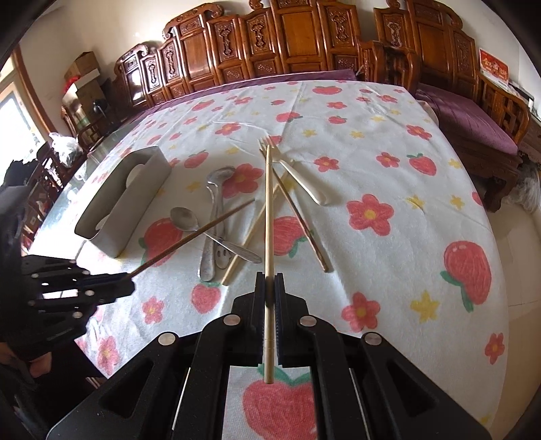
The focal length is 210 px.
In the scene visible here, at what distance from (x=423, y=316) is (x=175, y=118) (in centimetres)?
73.3

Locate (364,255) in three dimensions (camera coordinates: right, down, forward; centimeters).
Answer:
(9.2, 2.6, 18.6)

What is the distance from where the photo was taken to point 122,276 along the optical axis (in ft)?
0.523

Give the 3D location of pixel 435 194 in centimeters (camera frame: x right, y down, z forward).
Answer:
(21.4, -4.4, 20.3)

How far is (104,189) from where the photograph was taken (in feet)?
1.006

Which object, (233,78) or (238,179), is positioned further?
(233,78)

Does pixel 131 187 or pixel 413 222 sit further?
pixel 131 187

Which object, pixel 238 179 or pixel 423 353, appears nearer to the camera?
pixel 423 353

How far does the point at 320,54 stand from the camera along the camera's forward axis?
839mm

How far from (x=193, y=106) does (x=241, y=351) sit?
73.0 centimetres

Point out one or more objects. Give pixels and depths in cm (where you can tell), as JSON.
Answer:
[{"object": "purple-cushioned bench", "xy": [470, 124]}, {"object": "pale bamboo chopstick", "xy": [269, 216]}, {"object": "strawberry-and-flower cloth", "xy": [388, 169], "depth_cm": 24.2}]

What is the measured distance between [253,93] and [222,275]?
21.16 inches

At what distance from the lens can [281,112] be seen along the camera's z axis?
39.2cm

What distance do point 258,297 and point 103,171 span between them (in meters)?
0.682

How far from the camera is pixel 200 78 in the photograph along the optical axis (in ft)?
3.643

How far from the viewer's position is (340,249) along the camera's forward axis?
0.639ft

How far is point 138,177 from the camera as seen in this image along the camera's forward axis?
272 millimetres

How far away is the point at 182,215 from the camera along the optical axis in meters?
0.254
